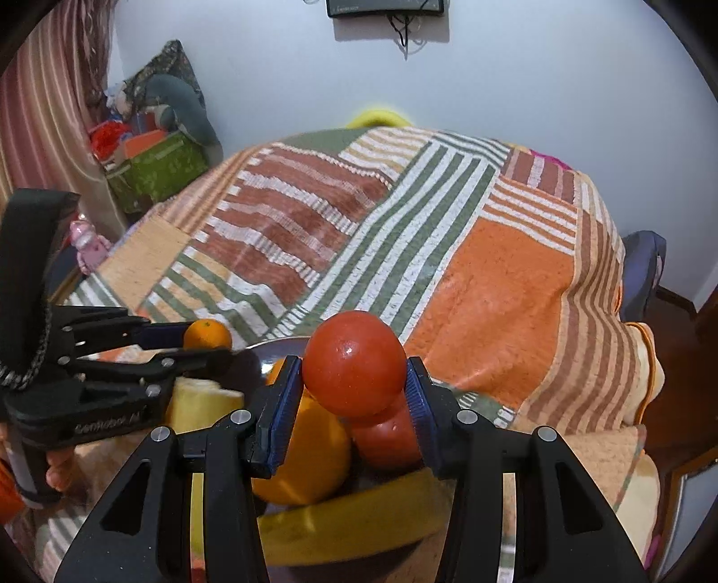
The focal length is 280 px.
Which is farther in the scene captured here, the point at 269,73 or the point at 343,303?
the point at 269,73

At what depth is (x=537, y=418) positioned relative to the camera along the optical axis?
0.540ft

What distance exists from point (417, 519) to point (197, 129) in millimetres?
1497

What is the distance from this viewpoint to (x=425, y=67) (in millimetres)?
676

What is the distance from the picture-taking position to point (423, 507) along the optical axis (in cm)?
9.3

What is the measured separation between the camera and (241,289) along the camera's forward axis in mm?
243

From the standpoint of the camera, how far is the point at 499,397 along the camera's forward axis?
0.560 ft

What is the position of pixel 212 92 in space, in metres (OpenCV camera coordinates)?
(-0.662, -0.988, 0.933)

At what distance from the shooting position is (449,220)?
25.8 centimetres

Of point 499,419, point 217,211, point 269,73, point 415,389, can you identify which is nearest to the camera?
point 415,389

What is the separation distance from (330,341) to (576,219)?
1.056 ft

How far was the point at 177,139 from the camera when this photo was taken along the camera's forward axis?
1003 mm

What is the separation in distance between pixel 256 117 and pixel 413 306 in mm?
1237

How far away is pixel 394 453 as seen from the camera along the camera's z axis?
0.12 m

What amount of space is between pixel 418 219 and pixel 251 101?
3.817ft

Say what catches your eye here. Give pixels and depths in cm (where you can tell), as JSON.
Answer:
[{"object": "small orange", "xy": [207, 334], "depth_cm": 15.8}, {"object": "green box", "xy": [157, 172], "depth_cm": 96.5}, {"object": "plate", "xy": [278, 347], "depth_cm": 21.0}, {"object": "pink toy", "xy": [88, 244]}, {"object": "yellow fruit", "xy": [350, 525], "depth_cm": 9.4}, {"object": "wall-mounted screen", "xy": [385, 6]}]

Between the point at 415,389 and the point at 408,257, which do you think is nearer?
the point at 415,389

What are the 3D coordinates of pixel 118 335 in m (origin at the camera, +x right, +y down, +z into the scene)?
(-0.154, 0.025, 0.135)
